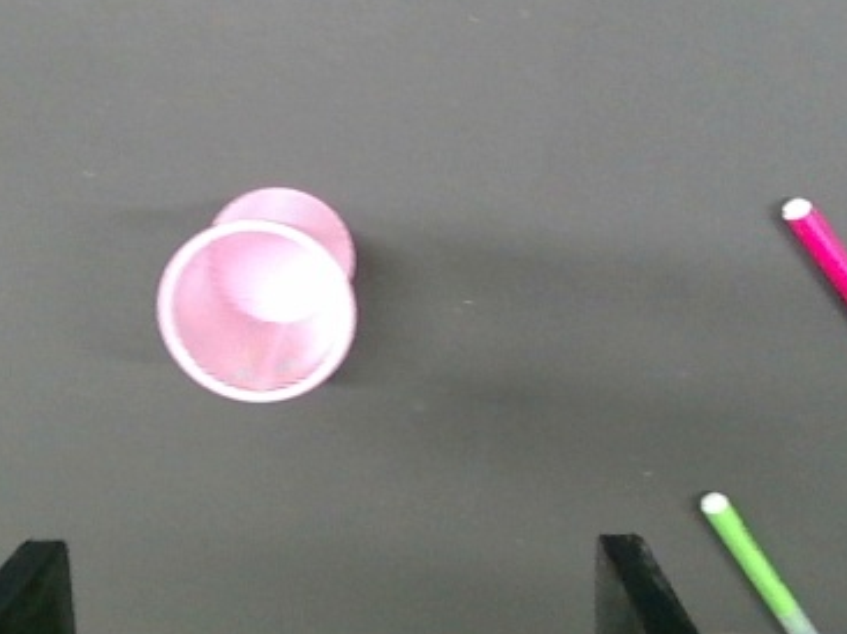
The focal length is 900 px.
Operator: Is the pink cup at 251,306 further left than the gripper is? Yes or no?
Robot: yes
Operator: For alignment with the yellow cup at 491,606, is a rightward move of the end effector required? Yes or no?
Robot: I don't see any yellow cup in this image.
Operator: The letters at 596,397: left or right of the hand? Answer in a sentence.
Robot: I can't see the letters here.
